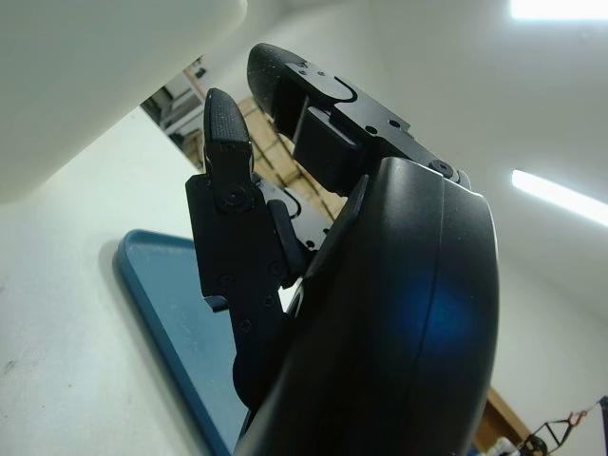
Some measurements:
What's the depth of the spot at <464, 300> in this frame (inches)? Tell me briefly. Depth: 2.4in.
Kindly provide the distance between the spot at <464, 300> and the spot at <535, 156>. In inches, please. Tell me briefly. I get 133.7in.
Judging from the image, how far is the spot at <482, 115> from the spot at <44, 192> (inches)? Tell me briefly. About 139.2in, straight-line.
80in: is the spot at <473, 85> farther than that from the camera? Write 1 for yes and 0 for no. 1
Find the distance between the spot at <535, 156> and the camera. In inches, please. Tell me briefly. Approximately 101.7in.
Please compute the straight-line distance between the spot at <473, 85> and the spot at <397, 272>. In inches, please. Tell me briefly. About 137.0in.
